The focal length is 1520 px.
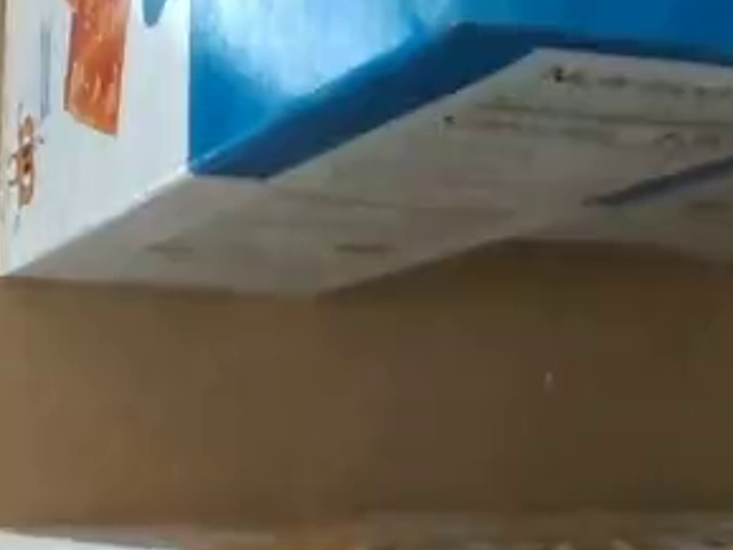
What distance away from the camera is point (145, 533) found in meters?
0.272

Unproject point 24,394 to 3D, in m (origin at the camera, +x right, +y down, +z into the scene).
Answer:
(-0.074, 0.026, 0.328)

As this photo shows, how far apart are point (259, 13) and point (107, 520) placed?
176 millimetres

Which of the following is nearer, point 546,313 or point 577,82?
point 577,82

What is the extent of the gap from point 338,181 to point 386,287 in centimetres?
15.4

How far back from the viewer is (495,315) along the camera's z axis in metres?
0.378

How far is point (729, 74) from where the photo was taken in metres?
0.154

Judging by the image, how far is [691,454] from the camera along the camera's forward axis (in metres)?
0.397

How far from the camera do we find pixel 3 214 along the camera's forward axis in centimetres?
32.3

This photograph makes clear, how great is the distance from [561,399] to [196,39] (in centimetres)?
20.0

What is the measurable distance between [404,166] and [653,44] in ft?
0.204

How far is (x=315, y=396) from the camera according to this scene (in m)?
0.356

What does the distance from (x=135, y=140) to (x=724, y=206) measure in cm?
14.4

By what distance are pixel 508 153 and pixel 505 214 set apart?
48 mm

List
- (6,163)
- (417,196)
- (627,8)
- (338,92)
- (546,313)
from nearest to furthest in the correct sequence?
(627,8) < (338,92) < (417,196) < (6,163) < (546,313)

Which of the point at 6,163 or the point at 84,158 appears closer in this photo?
the point at 84,158

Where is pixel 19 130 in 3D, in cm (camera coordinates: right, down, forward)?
(-7.1, -3.0, 31.1)

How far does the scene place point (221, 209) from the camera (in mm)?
235

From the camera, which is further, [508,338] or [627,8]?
[508,338]

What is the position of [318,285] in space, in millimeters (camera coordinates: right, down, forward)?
(-11, 2, 333)

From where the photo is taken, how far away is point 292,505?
351mm

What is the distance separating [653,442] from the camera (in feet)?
1.289

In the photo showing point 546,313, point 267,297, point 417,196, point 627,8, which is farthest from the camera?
point 546,313
